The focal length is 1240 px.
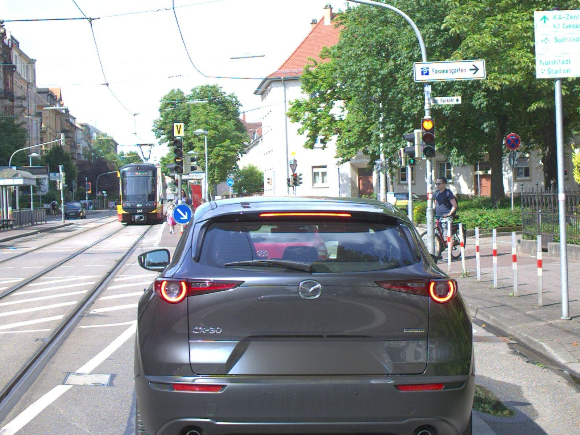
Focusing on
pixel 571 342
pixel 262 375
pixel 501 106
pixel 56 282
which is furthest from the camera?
pixel 501 106

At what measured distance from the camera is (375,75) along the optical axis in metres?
46.1

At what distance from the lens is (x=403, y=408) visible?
19.6 ft

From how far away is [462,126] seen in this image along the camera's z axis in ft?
150

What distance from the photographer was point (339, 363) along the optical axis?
6.08 m

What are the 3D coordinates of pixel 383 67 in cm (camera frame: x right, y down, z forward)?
(341, -543, 4527)

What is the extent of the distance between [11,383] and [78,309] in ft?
22.2

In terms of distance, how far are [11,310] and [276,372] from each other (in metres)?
11.5

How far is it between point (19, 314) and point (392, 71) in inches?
1189

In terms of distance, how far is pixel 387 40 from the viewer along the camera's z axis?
45.4m

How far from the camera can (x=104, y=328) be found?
1432 cm

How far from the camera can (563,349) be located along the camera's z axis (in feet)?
40.3

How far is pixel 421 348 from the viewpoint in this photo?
608cm

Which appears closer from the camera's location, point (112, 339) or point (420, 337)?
point (420, 337)

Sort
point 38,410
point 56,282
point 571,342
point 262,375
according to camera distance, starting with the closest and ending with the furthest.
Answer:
point 262,375 → point 38,410 → point 571,342 → point 56,282

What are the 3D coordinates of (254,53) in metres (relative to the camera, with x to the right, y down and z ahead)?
(-1.72, -7.93, 60.49)

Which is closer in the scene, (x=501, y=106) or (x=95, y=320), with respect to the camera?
(x=95, y=320)

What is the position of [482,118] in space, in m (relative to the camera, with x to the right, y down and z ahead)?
(7.33, -3.74, 47.40)

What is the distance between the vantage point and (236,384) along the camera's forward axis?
6026 millimetres

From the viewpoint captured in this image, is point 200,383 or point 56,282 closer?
point 200,383

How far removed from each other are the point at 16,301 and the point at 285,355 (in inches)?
515

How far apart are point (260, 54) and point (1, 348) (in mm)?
48786

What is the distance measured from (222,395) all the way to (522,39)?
28431 millimetres
